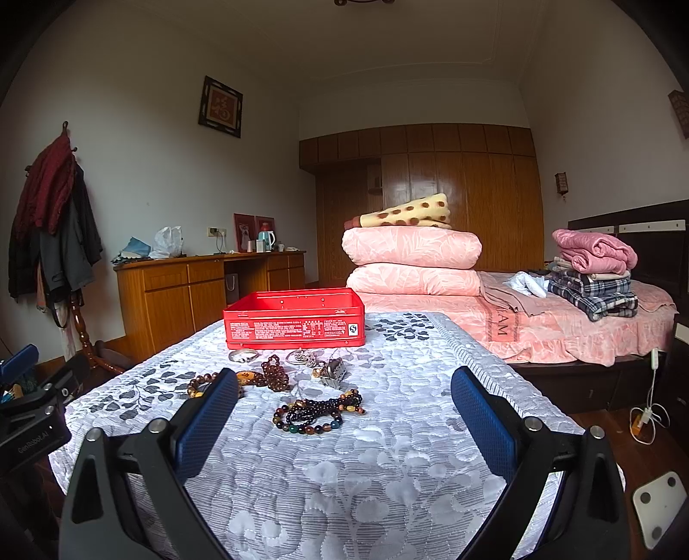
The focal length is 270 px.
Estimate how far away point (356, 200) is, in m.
4.187
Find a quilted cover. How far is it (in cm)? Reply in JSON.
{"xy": [400, 483], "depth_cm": 14.7}
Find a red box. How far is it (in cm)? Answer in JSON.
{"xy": [293, 319], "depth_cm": 42.5}
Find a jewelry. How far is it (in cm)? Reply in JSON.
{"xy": [305, 411], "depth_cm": 24.2}
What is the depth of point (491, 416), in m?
0.070
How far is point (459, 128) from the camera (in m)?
3.028
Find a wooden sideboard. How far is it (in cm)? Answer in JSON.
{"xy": [168, 298], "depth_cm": 149.1}
